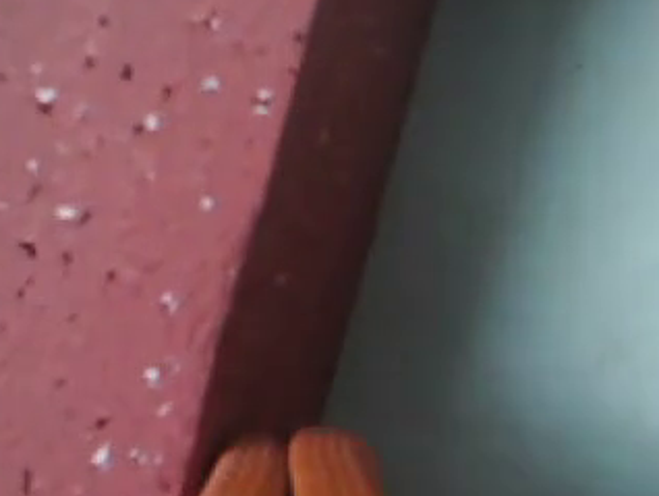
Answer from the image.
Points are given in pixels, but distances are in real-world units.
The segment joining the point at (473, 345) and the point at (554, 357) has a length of 0.5 inches.
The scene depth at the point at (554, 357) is 5.9 inches.
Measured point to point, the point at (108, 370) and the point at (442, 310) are 2.3 inches apart.
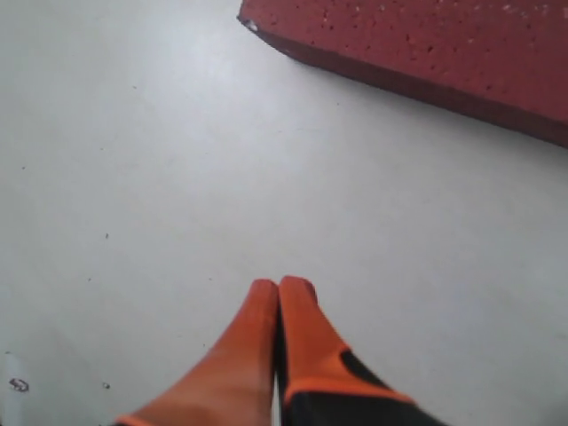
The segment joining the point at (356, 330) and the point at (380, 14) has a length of 5.8 inches.
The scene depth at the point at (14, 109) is 13.3 inches.
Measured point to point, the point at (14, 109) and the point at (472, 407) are 14.2 inches apart.
